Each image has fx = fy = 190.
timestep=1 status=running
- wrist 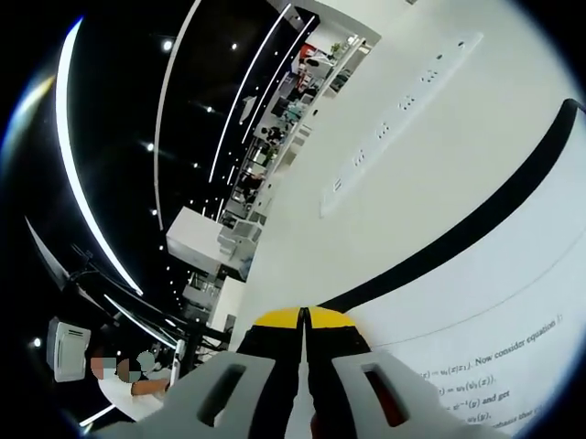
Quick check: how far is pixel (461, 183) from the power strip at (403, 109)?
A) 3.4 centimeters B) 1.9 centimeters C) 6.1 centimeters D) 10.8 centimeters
D
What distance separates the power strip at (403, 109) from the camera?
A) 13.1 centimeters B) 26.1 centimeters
A
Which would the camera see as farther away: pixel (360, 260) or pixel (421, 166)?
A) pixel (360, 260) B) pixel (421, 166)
A
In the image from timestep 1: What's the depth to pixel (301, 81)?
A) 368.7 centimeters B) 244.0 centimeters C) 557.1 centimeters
A
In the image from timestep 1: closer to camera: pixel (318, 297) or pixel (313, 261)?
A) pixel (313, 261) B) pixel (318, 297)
B
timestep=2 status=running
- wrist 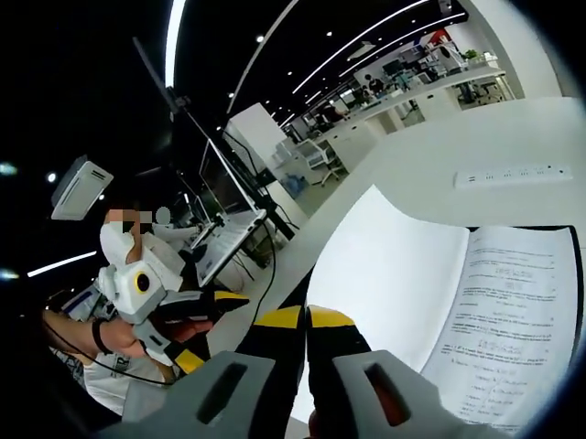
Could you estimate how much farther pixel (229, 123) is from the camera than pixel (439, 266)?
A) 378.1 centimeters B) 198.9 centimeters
A
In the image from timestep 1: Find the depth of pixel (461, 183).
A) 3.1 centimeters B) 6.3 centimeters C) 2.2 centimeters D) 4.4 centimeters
B
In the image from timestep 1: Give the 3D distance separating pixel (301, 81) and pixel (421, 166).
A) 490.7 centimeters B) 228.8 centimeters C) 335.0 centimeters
A
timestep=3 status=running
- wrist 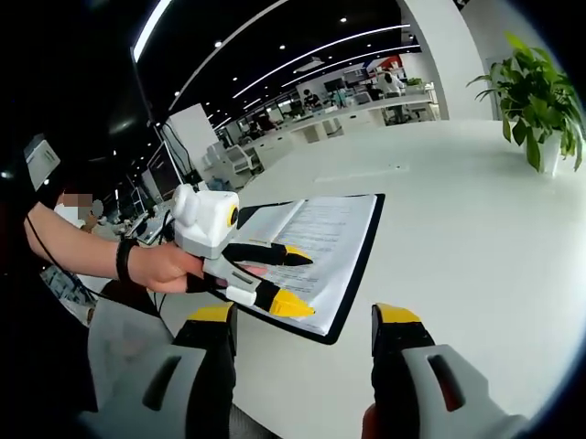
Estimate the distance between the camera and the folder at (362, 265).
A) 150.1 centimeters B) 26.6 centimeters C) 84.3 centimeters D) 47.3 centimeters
B
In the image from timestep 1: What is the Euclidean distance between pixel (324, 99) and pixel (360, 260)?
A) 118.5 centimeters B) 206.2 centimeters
B
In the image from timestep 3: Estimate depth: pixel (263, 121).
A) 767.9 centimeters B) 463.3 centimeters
B
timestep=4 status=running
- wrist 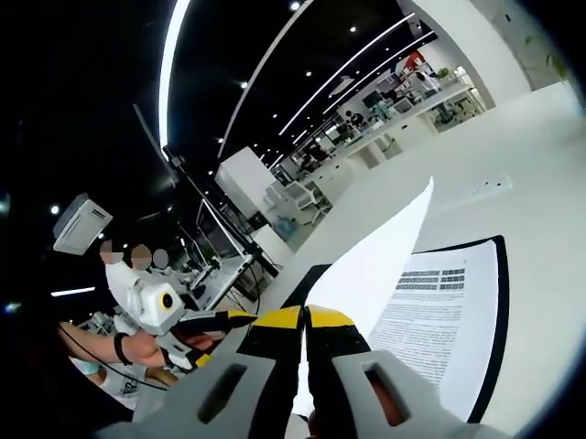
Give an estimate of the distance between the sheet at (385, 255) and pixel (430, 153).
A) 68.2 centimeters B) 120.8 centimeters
A
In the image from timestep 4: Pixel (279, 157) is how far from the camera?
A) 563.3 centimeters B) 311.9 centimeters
A
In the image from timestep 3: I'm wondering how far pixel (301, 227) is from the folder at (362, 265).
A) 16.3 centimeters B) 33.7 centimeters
A
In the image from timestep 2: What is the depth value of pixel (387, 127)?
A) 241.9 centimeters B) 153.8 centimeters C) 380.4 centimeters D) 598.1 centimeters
A
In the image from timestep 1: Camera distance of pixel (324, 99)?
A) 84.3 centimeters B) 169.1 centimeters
B
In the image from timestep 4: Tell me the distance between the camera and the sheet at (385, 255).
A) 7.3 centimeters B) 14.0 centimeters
B
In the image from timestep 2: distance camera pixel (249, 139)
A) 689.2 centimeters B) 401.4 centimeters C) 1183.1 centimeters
B
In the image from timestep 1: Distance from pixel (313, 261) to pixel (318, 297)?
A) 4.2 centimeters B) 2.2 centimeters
A
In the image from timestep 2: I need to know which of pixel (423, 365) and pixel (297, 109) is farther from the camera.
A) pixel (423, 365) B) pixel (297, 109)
B
